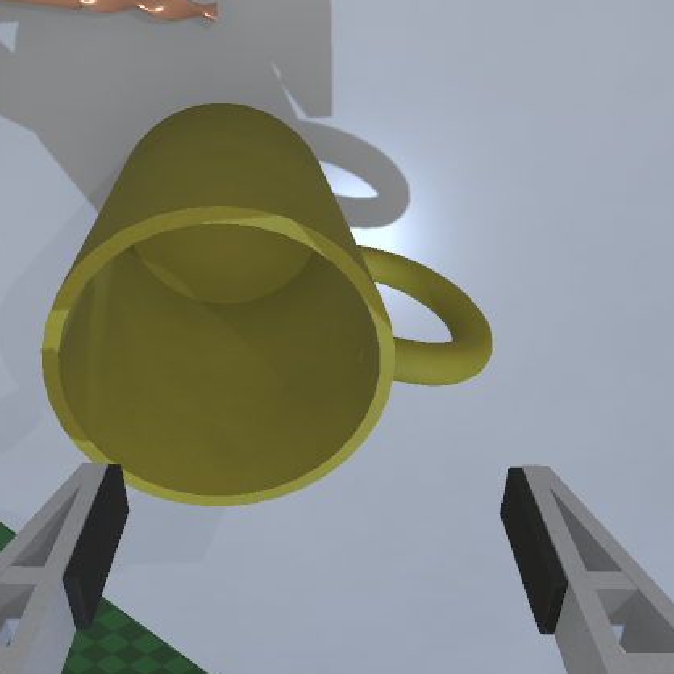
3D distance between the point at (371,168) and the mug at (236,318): 2.5 in
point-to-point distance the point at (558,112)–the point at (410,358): 4.5 in
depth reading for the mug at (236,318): 8.5 in
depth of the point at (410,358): 5.8 in
